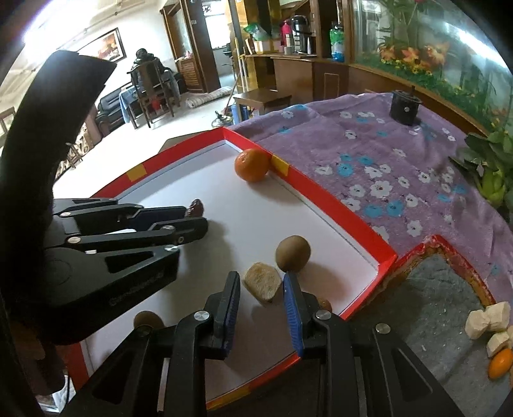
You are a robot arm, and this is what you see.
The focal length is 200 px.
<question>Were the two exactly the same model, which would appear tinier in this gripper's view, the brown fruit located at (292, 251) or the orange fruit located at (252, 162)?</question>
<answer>the orange fruit</answer>
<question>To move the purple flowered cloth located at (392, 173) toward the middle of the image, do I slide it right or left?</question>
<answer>left</answer>
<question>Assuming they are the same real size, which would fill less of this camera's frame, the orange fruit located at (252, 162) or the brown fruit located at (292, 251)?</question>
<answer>the orange fruit</answer>
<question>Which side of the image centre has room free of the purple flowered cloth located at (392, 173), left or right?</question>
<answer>left</answer>
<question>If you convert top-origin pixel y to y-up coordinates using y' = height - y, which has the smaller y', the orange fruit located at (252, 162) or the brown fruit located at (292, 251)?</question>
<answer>the brown fruit</answer>
